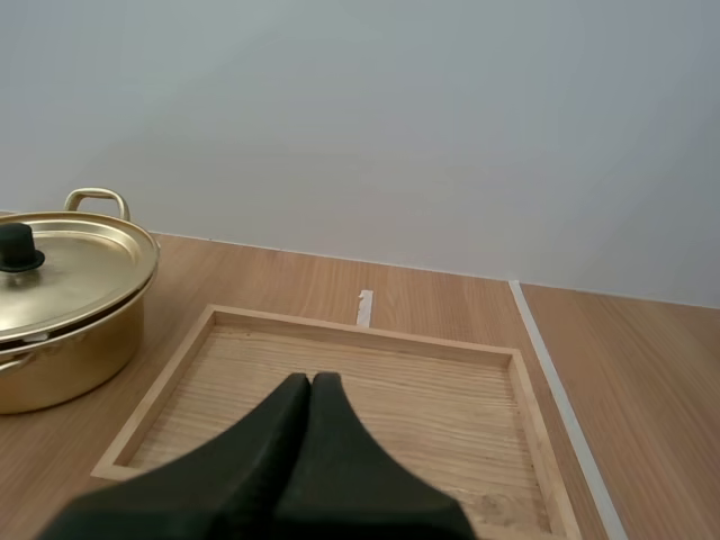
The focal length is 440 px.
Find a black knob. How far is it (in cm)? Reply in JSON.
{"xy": [18, 253], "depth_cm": 28.2}
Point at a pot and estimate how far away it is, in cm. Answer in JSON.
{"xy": [79, 270], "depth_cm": 30.1}
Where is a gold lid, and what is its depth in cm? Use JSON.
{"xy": [101, 258], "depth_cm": 32.2}
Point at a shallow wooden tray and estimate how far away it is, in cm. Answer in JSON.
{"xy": [448, 405], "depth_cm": 31.7}
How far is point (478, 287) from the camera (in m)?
0.480
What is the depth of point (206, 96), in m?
0.421
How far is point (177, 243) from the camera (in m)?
0.488
